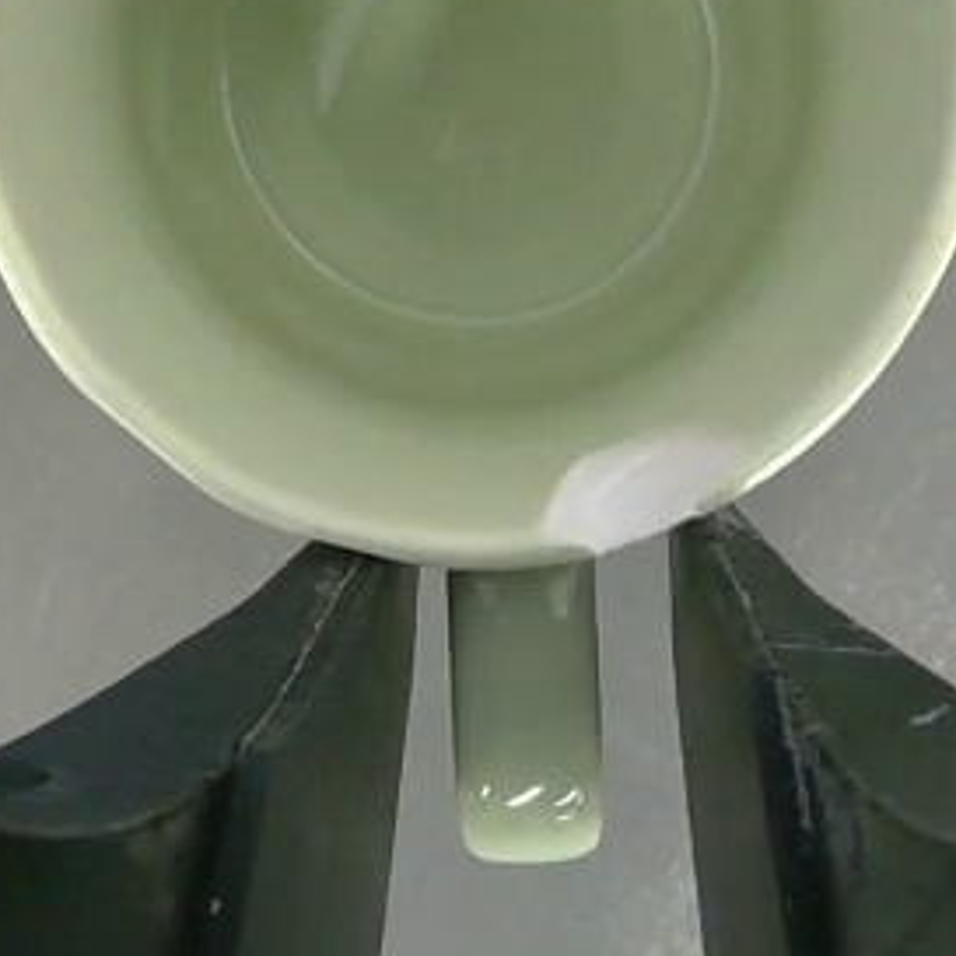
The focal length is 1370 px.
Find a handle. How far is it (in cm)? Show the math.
Position in the image: (523, 625)
Edge pixels: (452, 717), (599, 711)
Size in the image = √((599 - 452)² + (717 - 711)²) = 147 px
True size ≈ 1.5 cm
Depth = focal length × true size / size in the image = 1370 × 1.5 / 147 = 14.0 cm
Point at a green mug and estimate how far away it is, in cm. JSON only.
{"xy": [478, 43], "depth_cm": 16.9}
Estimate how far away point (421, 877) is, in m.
0.217
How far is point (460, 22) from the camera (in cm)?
16.8
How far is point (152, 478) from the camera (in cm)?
20.5
